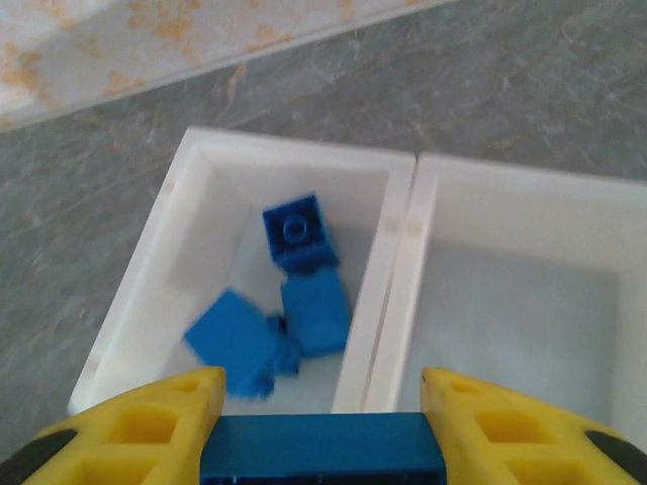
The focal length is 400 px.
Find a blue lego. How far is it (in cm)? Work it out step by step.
Location: (233, 337)
Opposite edges: (204, 314), (273, 379)
Size in the image = √((273 − 204)² + (379 − 314)²) = 95 px
Actual size ≈ 4.4 cm
Depth = focal length × actual size ÷ size in the image = 400 × 4.4 ÷ 95 = 18.5 cm
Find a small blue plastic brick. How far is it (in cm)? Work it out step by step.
Location: (299, 239)
Opposite edges: (287, 203), (309, 271)
Size in the image = √((309 − 287)² + (271 − 203)²) = 71 px
Actual size ≈ 3.9 cm
Depth = focal length × actual size ÷ size in the image = 400 × 3.9 ÷ 71 = 22.0 cm
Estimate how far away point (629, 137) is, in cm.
23.8
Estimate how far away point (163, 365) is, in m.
0.21
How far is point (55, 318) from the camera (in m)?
0.28
